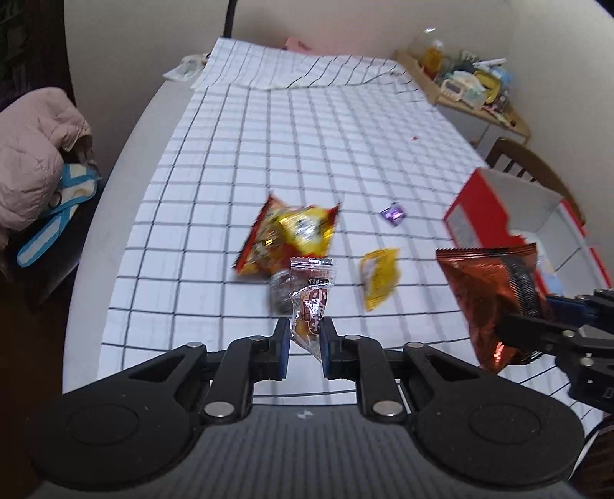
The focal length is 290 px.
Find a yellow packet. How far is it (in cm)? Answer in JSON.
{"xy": [378, 276], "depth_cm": 29.2}
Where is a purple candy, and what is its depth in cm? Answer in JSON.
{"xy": [393, 213], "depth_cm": 39.5}
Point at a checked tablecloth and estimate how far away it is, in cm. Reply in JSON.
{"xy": [299, 146], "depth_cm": 46.3}
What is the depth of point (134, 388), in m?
0.06
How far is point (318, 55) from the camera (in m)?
0.83
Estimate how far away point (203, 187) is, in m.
0.37
